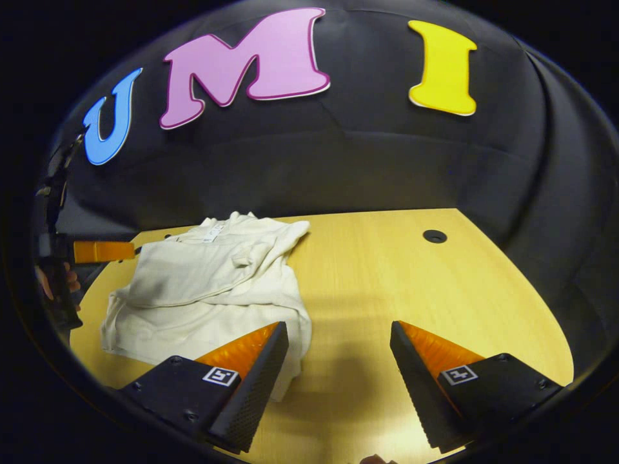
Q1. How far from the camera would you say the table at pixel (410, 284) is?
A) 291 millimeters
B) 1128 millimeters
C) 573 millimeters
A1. A)

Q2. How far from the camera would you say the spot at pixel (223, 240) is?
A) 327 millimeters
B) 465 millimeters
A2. B)

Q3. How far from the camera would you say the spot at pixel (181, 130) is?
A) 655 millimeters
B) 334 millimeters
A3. B)

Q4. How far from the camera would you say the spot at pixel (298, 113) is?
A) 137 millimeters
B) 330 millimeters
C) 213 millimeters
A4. B)

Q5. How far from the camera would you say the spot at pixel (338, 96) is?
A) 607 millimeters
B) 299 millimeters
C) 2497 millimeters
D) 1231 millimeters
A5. B)

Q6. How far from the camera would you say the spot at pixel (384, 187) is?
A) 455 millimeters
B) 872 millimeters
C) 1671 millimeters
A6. A)

